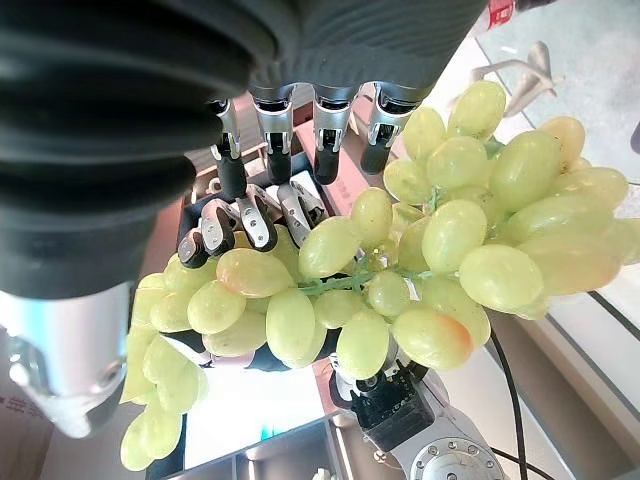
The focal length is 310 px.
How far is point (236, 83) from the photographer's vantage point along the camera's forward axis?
0.221 feet

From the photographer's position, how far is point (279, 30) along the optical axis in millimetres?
64

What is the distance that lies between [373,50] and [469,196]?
88 mm

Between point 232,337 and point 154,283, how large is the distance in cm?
6.3

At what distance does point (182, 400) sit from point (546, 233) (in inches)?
7.31

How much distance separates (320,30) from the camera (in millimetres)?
69

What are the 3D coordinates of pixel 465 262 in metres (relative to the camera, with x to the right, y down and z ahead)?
(0.058, 0.001, 0.116)

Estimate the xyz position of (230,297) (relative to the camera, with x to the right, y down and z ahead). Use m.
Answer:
(-0.031, 0.016, 0.132)

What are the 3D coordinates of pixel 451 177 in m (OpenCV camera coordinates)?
(0.065, -0.036, 0.142)

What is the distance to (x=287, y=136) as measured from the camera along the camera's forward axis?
139mm

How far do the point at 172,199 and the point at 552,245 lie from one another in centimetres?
12.3

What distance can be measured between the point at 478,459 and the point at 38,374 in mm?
264

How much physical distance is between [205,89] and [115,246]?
0.04 m

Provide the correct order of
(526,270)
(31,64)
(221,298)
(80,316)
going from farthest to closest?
1. (221,298)
2. (526,270)
3. (80,316)
4. (31,64)

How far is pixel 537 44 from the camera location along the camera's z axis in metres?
0.61

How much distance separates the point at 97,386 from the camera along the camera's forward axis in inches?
3.34

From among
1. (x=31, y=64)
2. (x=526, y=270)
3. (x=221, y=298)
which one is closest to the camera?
(x=31, y=64)

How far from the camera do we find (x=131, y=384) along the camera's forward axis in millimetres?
174

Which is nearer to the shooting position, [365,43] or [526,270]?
[365,43]

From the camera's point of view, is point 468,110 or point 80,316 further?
point 468,110

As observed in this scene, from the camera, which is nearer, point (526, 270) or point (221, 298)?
point (526, 270)

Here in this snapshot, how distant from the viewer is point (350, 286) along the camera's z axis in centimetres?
15.2

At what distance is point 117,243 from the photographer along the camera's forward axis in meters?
0.06
